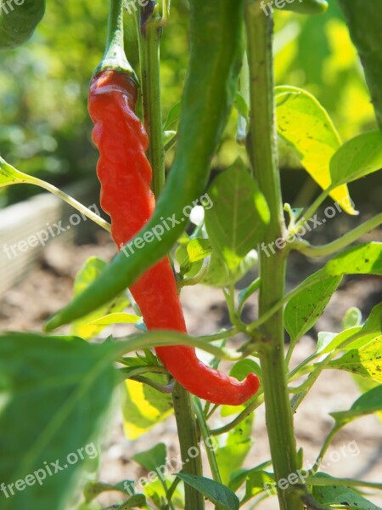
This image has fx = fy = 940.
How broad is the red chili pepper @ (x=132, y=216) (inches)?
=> 0.7 in
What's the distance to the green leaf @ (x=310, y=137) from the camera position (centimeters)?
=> 35.4 cm
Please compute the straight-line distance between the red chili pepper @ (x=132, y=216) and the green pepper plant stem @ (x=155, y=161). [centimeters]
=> 2.8 cm
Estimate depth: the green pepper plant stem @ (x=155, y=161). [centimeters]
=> 35.1 cm
